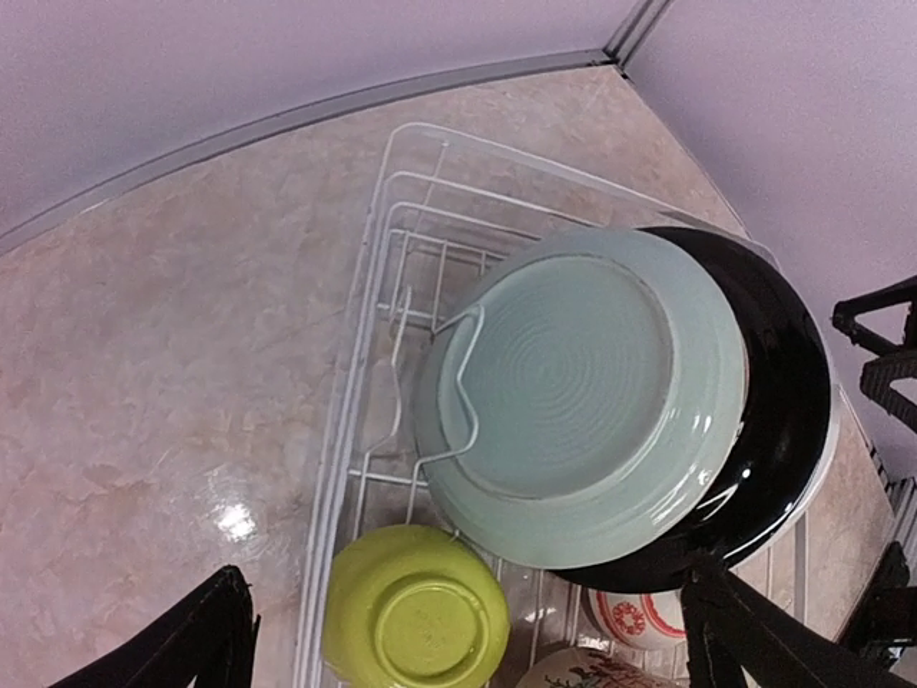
To point right at the lime-green bowl at pixel column 416, row 615, the image-frame shift for the gripper is down.
Compared with the fingertips, the black plate at pixel column 760, row 486 sits off to the side by fourteen centimetres right.
The axial distance from the jaws to the lime-green bowl at pixel column 416, row 615 is eight centimetres.
The remaining forward travel before the fingers are even with the rack at pixel column 460, row 199 is thirty-six centimetres.
The forward distance from the fingertips along the approach axis to the black plate at pixel column 760, row 486 is nine centimetres.
To bring the tool in line with the lime-green bowl at pixel column 416, row 615, nudge it left.
